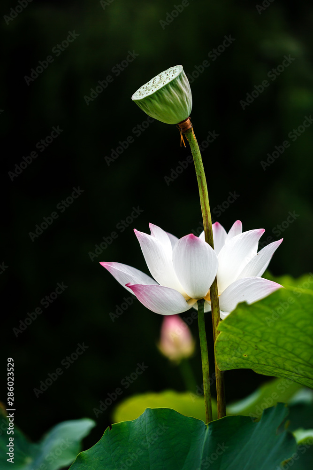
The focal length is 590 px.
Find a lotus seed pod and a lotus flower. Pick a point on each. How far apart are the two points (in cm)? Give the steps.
Lotus seed pod: at (166, 96), depth ≈ 78.0 cm
Lotus flower: at (198, 270), depth ≈ 83.0 cm
Offset in the image plane ≈ 23.7 cm
Depth offset = 83.0 - 78.0 = 5.0 cm
Distance = √(offset in the image plane² + depth offset²) = √(23.7² + 5.0²) = 24.2 cm
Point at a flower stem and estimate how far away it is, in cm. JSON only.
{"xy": [210, 242], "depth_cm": 84.8}
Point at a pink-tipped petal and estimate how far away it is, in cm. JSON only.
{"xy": [160, 299], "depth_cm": 83.4}
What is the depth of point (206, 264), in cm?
82.5
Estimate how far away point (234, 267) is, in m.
0.858
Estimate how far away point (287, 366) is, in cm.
81.6
